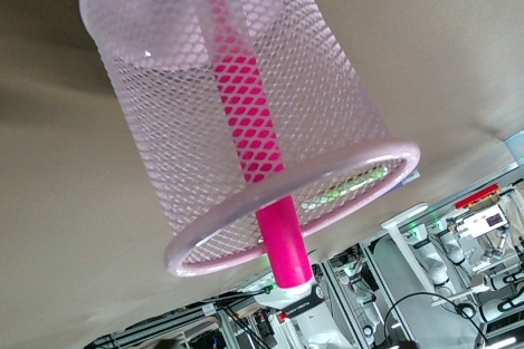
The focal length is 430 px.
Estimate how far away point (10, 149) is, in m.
0.20
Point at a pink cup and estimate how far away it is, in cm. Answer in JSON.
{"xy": [325, 110], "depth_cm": 11.9}
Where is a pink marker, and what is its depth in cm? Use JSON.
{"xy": [248, 132], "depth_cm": 11.4}
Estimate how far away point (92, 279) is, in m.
0.48
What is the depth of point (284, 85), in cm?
11.8
